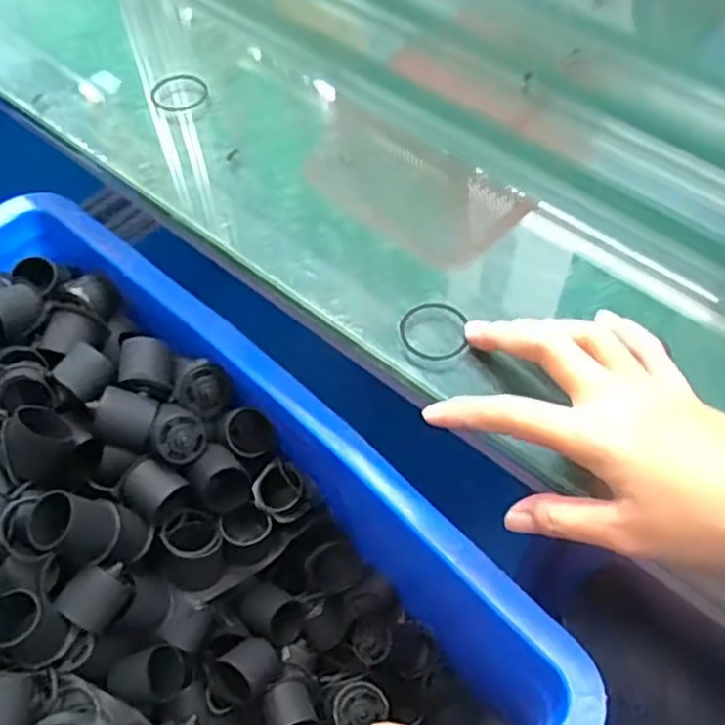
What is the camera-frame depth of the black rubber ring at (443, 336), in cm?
34.9
